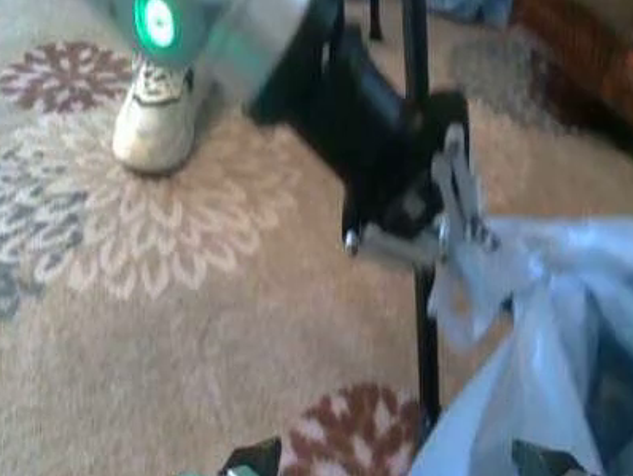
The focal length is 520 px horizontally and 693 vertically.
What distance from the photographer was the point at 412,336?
0.632 m

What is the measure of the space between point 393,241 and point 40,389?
1.401 ft

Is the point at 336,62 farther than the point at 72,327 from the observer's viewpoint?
No

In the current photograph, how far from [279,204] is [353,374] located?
0.870 feet

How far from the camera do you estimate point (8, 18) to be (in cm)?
109.7

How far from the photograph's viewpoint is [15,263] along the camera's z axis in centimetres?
66.1

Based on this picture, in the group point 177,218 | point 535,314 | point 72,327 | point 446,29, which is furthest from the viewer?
point 446,29

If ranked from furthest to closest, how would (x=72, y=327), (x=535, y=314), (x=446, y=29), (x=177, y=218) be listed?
1. (x=446, y=29)
2. (x=177, y=218)
3. (x=72, y=327)
4. (x=535, y=314)

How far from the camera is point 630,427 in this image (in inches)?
11.46

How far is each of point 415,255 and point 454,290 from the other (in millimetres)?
26

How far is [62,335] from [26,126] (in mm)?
375

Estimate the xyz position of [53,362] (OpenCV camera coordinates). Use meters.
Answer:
(-0.276, 0.100, 0.569)

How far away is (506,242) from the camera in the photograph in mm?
302

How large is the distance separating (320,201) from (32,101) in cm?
49.6

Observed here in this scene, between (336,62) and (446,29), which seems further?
(446,29)

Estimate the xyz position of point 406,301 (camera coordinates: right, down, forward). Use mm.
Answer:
(120, 64, 672)

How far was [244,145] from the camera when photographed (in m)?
0.879

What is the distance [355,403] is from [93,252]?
0.366m

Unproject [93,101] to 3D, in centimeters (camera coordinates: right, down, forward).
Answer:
(-37.1, -16.9, 92.2)

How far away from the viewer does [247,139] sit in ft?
2.921

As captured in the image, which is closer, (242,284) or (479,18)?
(242,284)

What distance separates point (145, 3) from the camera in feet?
0.696

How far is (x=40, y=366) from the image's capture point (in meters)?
0.564
